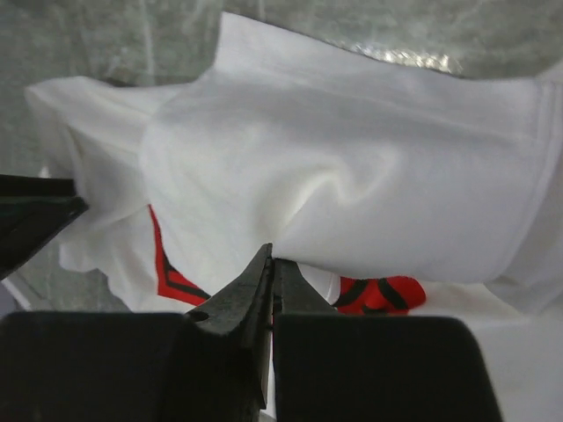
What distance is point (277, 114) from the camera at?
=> 184 millimetres
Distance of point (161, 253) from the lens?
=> 311 millimetres
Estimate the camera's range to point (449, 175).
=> 137 millimetres
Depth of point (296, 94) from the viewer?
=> 188 millimetres
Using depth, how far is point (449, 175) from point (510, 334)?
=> 79 millimetres
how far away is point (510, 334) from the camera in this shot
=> 153 millimetres
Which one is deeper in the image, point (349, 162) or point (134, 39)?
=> Point (134, 39)
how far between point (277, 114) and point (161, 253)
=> 190 millimetres
